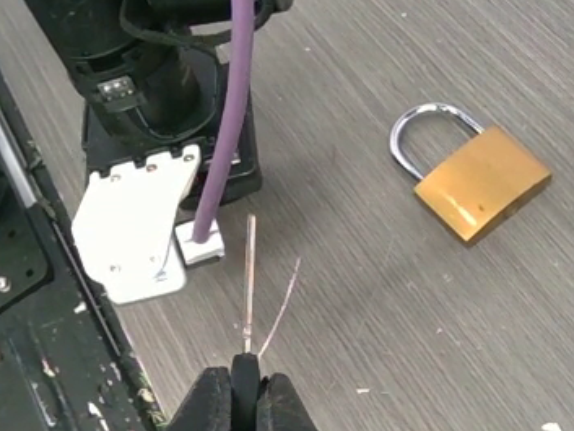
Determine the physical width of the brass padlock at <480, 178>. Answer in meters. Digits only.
0.067

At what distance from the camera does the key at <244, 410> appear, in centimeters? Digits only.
12.0

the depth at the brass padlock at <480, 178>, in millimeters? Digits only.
429

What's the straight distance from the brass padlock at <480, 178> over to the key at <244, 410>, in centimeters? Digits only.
35.1

